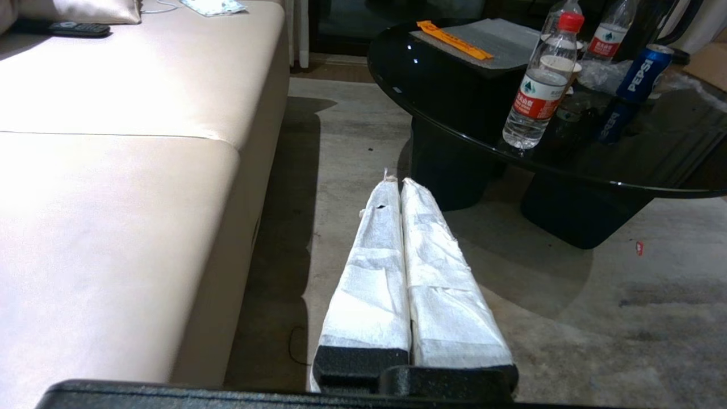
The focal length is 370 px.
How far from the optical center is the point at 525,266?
1.009 meters

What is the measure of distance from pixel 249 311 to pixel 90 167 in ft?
1.482

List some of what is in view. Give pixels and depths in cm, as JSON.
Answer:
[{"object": "rug", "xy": [351, 141], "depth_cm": 138.0}]

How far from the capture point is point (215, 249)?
45.5cm

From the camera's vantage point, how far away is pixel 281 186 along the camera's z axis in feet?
3.764

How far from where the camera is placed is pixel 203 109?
0.643 meters

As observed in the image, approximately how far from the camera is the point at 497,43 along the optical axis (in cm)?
105.6

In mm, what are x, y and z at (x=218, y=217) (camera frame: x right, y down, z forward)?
(-185, 8, 472)

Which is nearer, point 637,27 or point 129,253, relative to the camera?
point 129,253

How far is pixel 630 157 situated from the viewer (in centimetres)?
65.4

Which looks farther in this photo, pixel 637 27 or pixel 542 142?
pixel 637 27

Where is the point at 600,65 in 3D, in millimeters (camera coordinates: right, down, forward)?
(555, -344, 856)

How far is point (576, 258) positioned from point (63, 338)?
3.717 ft

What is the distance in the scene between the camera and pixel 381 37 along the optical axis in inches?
38.76

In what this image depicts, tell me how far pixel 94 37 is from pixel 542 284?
1.223 m

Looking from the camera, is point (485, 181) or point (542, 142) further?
point (485, 181)

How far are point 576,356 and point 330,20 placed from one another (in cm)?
177.6

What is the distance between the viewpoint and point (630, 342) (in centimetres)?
86.2
